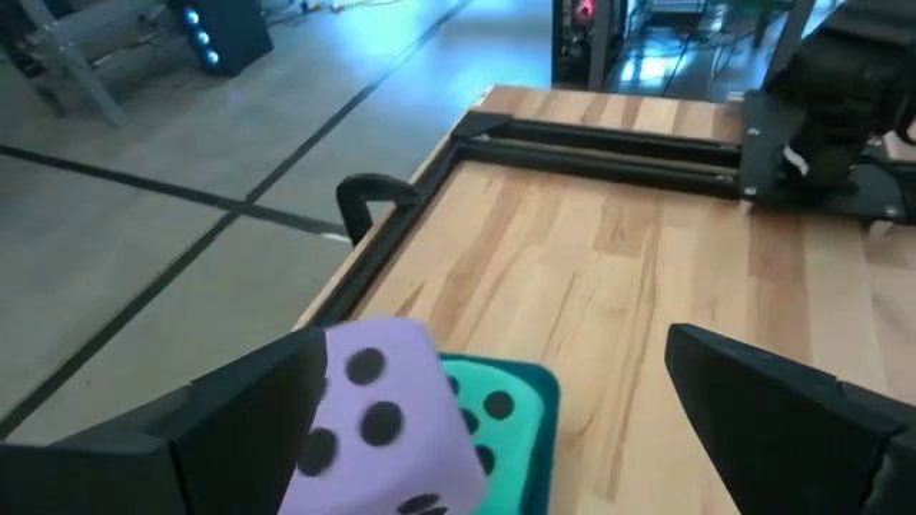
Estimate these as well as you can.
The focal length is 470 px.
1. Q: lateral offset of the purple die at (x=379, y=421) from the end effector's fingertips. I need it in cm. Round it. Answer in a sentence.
The left/right displacement of the purple die at (x=379, y=421) relative to the tool tip is 4 cm left.
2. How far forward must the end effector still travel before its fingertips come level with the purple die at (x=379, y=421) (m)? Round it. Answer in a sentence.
Ignoring sideways offset, the purple die at (x=379, y=421) is ahead of the fingertips along the approach axis by 0.05 m.
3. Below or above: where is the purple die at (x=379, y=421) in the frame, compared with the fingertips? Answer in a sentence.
The purple die at (x=379, y=421) appears below the fingertips in the frame.
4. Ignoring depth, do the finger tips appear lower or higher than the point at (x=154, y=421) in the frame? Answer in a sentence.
In the frame, the finger tips appear higher than the point at (x=154, y=421).
